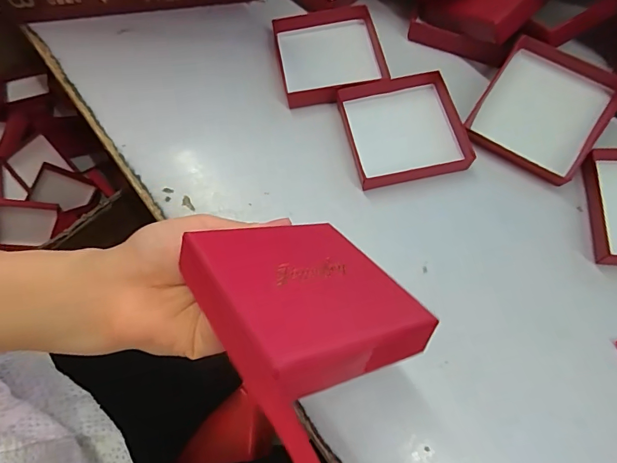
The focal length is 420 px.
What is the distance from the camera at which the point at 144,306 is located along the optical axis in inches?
8.03

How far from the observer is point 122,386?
453mm

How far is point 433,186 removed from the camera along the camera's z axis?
0.342 meters

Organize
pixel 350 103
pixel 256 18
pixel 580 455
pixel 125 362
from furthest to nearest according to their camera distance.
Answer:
pixel 125 362
pixel 256 18
pixel 350 103
pixel 580 455

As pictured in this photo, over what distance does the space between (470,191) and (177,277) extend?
0.242 meters

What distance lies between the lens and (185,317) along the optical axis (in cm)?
20.6

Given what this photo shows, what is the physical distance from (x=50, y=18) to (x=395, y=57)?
0.357m

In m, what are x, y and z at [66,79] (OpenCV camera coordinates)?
(-0.234, -0.147, 0.404)

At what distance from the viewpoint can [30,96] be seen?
86.5 cm

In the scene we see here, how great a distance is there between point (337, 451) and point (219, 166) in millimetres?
246

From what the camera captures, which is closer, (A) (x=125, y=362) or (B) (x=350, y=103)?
(B) (x=350, y=103)

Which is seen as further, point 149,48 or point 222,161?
point 149,48

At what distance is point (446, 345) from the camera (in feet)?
0.971

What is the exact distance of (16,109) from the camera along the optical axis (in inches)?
33.45

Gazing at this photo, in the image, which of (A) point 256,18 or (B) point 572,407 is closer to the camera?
(B) point 572,407

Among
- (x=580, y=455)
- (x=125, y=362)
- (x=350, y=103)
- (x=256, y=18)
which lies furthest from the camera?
(x=125, y=362)

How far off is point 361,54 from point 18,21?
0.356m

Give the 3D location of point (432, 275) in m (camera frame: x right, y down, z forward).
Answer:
(0.095, 0.033, 0.318)

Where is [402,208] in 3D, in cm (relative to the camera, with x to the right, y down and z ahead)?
(7.6, -1.9, 33.7)

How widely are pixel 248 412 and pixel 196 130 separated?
0.316 metres

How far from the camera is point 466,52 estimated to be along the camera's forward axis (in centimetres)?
38.2

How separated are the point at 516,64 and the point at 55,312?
1.263 feet

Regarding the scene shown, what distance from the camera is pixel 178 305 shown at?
0.681 ft
